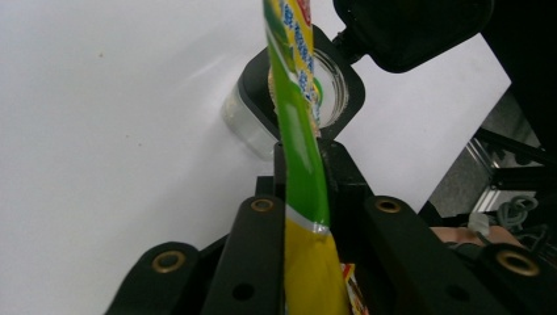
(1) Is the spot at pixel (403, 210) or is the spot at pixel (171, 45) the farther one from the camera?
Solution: spot at pixel (171, 45)
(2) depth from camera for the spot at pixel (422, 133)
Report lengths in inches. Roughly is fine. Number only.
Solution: 13
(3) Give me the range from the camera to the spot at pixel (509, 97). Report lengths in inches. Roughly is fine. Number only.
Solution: 51
